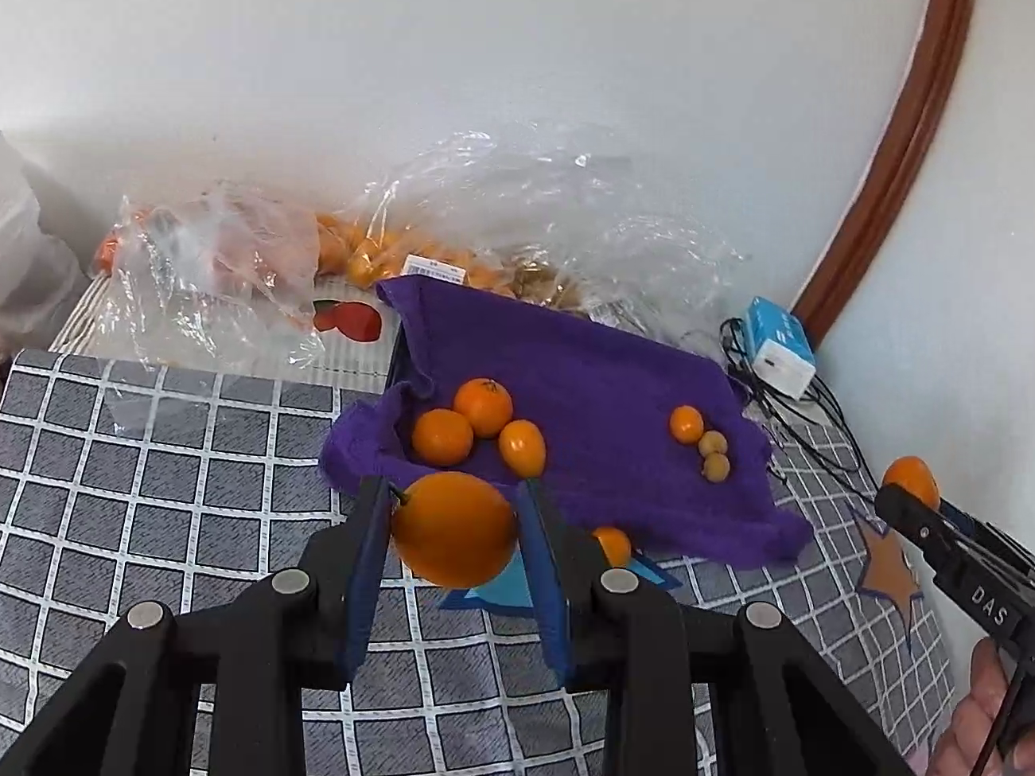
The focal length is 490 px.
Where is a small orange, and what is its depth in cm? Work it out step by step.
Pixel: (484, 402)
Edges: (465, 382), (502, 426)
Size in pixels = sqrt((502 - 465)^2 + (426 - 382)^2) = 57 px
Actual size ≈ 4.1 cm
Depth = focal length * actual size / size in pixels = 490 * 4.1 / 57 = 35.2 cm
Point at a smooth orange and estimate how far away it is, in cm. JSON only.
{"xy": [453, 532], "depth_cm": 10.1}
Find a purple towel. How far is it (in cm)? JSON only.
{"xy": [600, 391], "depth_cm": 43.0}
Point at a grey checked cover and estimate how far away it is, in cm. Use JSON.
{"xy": [453, 736], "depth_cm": 19.9}
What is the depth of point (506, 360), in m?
0.424
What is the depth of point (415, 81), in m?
0.422
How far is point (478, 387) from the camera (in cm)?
34.4
